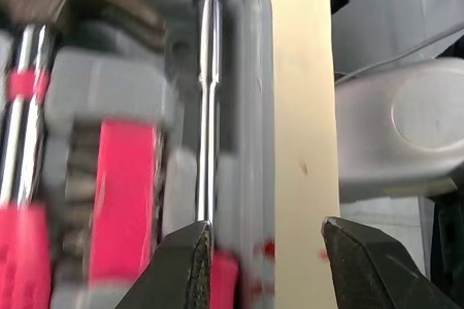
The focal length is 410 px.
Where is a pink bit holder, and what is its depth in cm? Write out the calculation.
Location: (122, 193)
Endpoints: (119, 280), (129, 122)
Size in the image = sqrt((129 - 119)^2 + (280 - 122)^2) = 158 px
Real size ≈ 4.5 cm
Depth = focal length * real size / size in the image = 410 * 4.5 / 158 = 11.7 cm
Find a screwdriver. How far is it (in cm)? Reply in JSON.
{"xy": [207, 111], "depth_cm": 12.9}
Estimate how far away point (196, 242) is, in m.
0.09
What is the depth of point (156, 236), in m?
0.12
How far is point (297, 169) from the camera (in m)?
0.15
